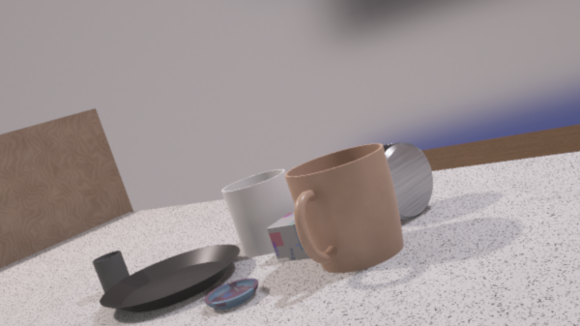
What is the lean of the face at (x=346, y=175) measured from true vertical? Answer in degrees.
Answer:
0
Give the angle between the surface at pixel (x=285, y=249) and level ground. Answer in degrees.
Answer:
90
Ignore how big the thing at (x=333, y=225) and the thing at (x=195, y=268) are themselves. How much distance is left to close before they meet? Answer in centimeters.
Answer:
10.0
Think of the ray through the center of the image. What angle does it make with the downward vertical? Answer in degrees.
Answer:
82
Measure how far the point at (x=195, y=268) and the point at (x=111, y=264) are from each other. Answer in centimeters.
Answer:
10.3
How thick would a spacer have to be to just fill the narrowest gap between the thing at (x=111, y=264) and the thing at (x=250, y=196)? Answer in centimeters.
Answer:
14.6
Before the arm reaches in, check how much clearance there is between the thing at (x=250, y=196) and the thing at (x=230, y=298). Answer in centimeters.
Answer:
10.1
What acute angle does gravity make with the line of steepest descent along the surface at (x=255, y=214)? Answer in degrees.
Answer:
1
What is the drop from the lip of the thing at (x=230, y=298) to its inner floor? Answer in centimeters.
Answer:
0.8
